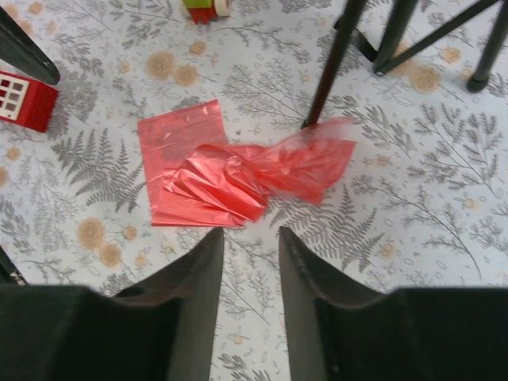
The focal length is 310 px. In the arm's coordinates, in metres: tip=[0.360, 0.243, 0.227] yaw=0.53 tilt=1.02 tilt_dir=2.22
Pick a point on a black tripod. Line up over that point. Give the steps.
Black tripod: at (479, 83)
Where the gripper would land: (289, 236)
Offset right in the picture ≈ 0.197 m
Offset up in the picture ≈ 0.154 m
Picture right, in the arm's axes = (cos(yaw), sin(yaw)) = (cos(0.53), sin(0.53)) = (0.863, 0.506)
Picture up, in the arm's axes = (-sin(yaw), cos(yaw)) = (-0.506, 0.863)
Move = offset right * picture right + offset up * picture up = 0.197 * (0.863, 0.506) + 0.154 * (-0.506, 0.863) = (0.092, 0.233) m
Goal = tip + move = (0.360, 0.243) + (0.092, 0.233) = (0.452, 0.476) m
Length of the move = sqrt(0.092^2 + 0.233^2) = 0.251 m
Lined up to begin with (within 0.02 m)? 0.251 >= 0.02, so no
